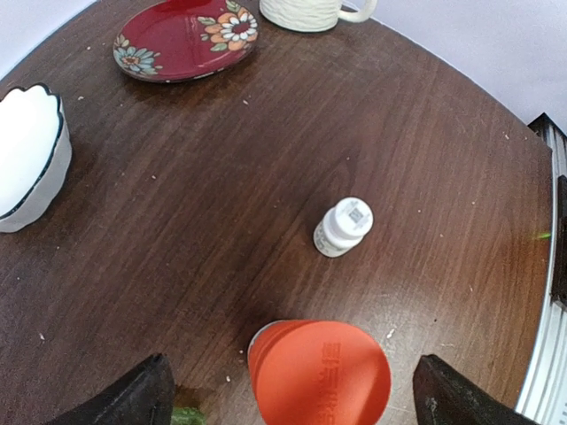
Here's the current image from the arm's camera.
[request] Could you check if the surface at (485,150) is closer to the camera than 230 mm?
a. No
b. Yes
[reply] a. No
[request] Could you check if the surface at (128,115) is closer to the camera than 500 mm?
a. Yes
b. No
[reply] a. Yes
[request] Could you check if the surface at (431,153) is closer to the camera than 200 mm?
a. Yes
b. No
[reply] b. No
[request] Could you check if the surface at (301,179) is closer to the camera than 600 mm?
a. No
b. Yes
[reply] b. Yes
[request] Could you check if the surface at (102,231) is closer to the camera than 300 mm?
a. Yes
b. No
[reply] a. Yes
